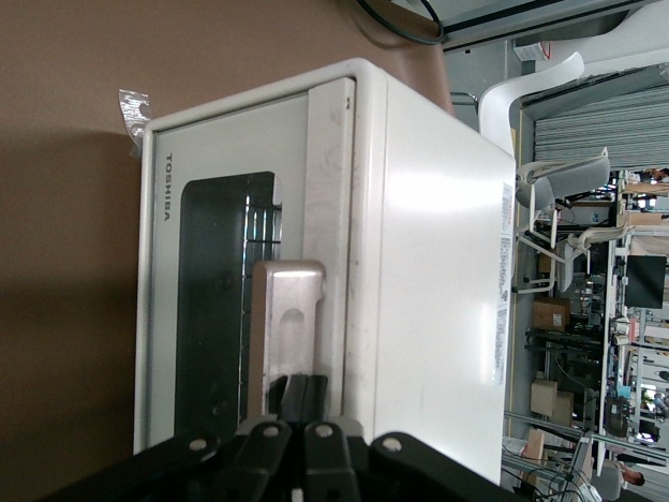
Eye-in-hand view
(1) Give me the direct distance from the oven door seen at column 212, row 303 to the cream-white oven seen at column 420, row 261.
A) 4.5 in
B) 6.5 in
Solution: A
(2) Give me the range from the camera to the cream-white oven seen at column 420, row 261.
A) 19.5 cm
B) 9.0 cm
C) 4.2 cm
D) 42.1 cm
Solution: A
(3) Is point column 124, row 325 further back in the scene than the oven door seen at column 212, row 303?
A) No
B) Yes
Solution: B
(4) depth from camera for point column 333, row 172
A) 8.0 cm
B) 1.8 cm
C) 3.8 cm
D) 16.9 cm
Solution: D
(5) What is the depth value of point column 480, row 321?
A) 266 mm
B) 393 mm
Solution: A
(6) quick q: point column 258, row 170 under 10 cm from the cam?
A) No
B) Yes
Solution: A
